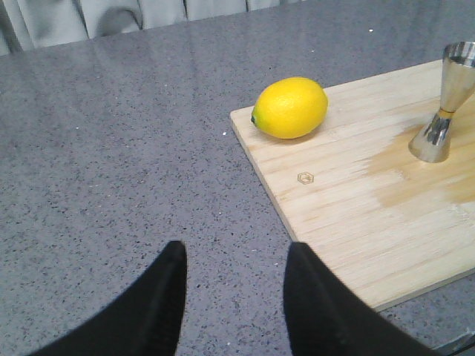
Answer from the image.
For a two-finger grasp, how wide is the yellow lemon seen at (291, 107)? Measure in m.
0.072
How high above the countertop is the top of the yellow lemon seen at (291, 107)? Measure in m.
0.081
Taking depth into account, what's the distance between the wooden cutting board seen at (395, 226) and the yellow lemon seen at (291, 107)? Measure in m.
0.153
